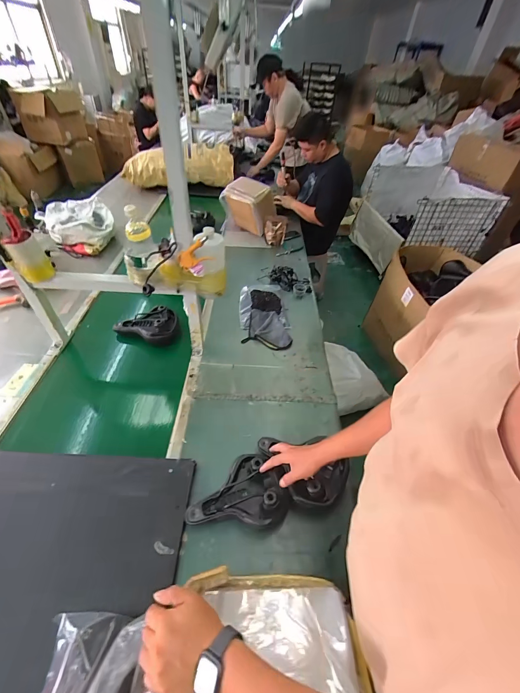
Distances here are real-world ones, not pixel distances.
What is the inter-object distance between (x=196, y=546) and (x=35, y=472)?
0.458m

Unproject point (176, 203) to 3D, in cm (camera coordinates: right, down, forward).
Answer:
(-21.9, -37.5, 76.7)

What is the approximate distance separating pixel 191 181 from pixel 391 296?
1700mm

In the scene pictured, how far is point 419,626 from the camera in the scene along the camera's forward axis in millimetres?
231

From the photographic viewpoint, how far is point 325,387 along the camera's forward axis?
1.048 metres

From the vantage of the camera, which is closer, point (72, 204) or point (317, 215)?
point (72, 204)

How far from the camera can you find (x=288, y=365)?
110.9 centimetres

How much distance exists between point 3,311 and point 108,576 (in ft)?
3.790

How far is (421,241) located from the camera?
2.295 metres

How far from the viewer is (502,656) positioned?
0.166m

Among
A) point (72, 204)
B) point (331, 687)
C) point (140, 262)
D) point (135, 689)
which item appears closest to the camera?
point (135, 689)

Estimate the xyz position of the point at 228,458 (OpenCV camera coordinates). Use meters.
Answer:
(-0.092, 0.322, 0.845)

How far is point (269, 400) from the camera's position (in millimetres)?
1001

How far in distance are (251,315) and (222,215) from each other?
1380 millimetres

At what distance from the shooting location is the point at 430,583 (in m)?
0.222

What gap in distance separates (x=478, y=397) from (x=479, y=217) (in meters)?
2.728

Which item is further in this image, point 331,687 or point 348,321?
point 348,321

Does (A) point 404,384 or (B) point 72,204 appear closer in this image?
(A) point 404,384

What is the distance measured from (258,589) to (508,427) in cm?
64.1

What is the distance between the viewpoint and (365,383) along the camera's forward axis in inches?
66.40

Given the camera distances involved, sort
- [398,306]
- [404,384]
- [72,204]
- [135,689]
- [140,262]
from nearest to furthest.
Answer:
[404,384], [135,689], [140,262], [72,204], [398,306]

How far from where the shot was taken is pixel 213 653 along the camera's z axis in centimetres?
39.8

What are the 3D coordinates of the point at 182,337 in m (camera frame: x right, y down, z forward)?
(-0.335, -0.040, 1.270)
